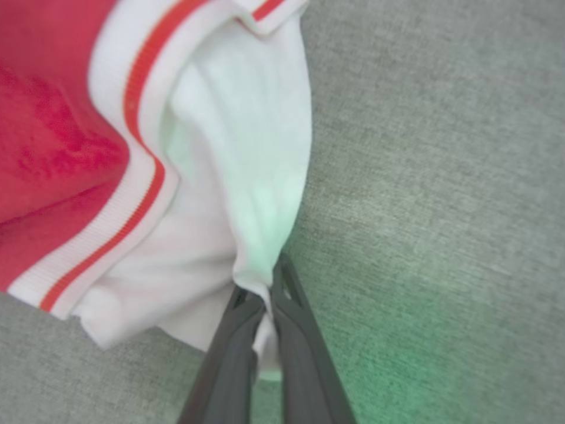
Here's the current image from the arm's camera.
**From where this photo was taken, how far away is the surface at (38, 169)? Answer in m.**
I'd say 0.086 meters.

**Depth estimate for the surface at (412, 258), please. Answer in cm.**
Somewhere near 9.4 centimeters.

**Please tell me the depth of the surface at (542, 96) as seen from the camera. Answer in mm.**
Approximately 101 millimeters.

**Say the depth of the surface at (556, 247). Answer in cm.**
About 9.7 centimeters.

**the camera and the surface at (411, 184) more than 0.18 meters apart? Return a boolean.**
false

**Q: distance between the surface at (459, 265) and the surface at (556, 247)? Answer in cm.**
Just about 3.3 centimeters.

